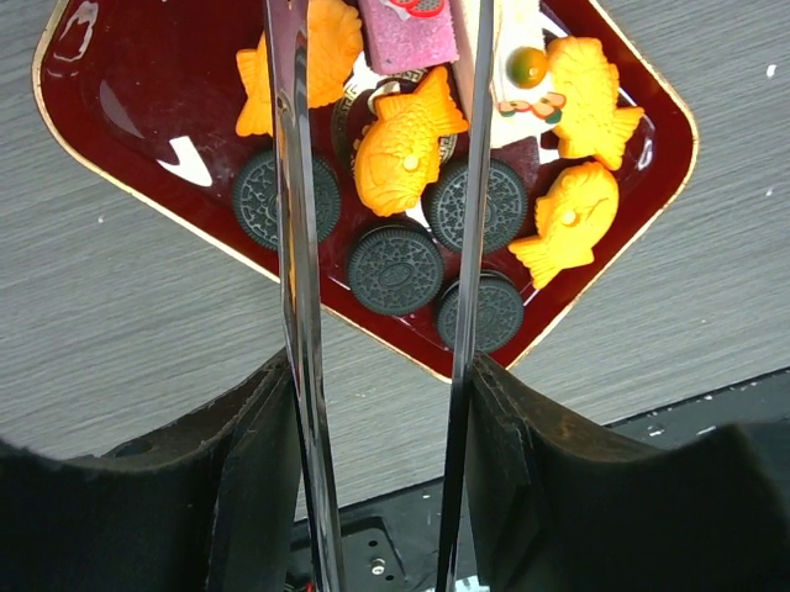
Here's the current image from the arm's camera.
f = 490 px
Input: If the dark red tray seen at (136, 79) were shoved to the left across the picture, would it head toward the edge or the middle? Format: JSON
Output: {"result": "the edge"}
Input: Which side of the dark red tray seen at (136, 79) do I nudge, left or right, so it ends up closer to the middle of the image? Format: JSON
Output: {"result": "left"}
